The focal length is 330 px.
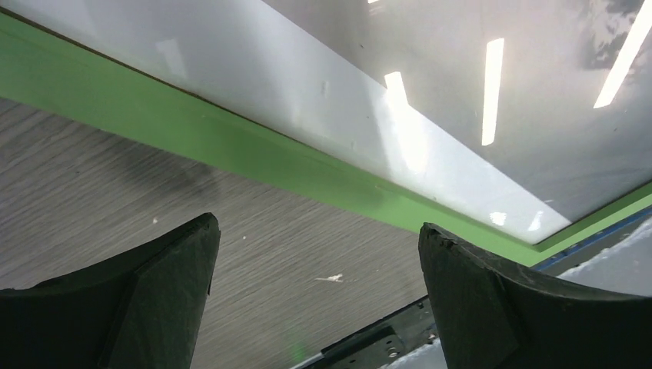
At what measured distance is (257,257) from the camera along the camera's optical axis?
19.4 cm

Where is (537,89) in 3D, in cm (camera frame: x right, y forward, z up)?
(11.5, 17.9, 5.2)

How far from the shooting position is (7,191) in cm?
12.5

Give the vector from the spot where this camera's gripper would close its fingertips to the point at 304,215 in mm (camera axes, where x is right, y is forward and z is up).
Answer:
(-9, 35, 1)

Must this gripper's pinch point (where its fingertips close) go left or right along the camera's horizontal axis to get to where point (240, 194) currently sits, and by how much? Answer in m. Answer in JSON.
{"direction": "left", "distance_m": 0.038}

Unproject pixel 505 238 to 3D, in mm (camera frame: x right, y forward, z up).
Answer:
(150, 275, -45)

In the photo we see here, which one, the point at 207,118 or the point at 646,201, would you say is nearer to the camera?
the point at 207,118

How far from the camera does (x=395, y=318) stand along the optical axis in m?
0.312

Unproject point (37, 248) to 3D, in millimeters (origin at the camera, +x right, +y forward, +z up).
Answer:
(-127, 144, -28)

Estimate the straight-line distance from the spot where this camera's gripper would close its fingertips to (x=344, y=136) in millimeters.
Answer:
44

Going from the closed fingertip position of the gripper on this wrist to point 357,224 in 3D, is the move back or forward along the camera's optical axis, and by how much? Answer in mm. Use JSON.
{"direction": "forward", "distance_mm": 55}

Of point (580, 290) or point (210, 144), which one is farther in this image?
point (210, 144)

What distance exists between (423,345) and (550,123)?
0.277m

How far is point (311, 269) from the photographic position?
0.219 m

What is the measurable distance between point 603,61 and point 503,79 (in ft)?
0.219

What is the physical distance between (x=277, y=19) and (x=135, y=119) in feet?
0.207

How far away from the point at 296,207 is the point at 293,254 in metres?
0.041

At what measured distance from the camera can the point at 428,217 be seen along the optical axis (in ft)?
0.720

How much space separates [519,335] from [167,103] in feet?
0.423

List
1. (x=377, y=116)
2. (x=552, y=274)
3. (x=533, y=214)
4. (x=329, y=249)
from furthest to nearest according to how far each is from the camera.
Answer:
(x=552, y=274) → (x=533, y=214) → (x=329, y=249) → (x=377, y=116)

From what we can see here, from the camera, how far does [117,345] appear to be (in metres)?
0.075

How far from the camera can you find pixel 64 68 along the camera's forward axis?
0.105 metres

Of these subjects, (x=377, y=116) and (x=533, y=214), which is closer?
(x=377, y=116)

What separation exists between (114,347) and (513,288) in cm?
9.1

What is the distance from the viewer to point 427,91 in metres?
0.157

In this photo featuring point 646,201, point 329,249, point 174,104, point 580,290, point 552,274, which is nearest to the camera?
point 580,290

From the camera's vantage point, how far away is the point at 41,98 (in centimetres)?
10.8
